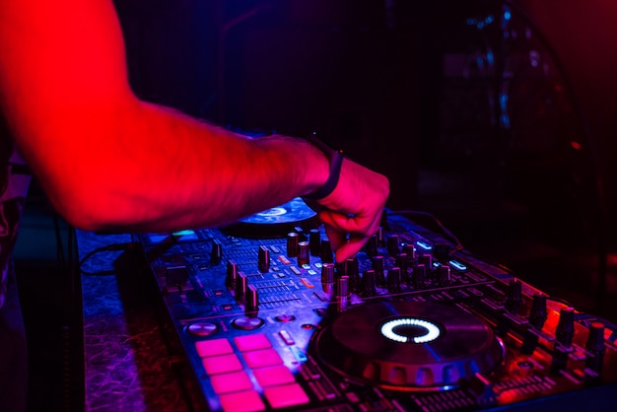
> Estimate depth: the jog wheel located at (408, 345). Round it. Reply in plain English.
Maybe 76 cm.
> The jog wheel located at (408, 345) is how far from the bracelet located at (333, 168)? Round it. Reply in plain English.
Somewhere around 19 cm.
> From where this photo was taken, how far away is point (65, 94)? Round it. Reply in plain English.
About 68 cm.
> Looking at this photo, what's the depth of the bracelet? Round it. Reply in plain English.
Roughly 87 cm from the viewpoint.
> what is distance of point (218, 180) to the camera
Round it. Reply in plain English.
Roughly 75 cm from the viewpoint.
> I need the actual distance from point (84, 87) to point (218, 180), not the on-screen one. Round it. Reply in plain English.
Approximately 14 cm.
